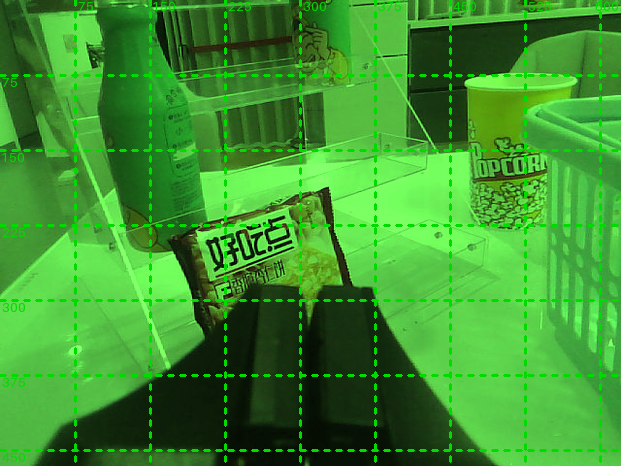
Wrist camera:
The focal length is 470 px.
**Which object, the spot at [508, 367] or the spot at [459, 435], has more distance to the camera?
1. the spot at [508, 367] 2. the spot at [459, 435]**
1

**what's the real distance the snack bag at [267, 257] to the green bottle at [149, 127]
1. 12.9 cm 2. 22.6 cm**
1

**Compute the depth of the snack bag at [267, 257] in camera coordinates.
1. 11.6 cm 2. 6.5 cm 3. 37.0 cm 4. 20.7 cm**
3

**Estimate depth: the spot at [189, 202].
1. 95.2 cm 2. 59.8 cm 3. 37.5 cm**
3

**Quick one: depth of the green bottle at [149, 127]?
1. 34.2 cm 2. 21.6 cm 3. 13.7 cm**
1

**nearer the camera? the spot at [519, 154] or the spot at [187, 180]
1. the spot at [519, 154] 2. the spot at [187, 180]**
2

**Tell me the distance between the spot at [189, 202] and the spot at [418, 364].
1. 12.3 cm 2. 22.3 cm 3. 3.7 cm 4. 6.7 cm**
2

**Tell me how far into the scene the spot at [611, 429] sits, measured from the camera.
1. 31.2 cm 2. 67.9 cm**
1

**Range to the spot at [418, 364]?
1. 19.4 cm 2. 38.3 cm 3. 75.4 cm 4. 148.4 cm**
2

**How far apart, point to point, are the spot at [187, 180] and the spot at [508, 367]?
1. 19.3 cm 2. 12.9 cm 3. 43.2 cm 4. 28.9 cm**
4

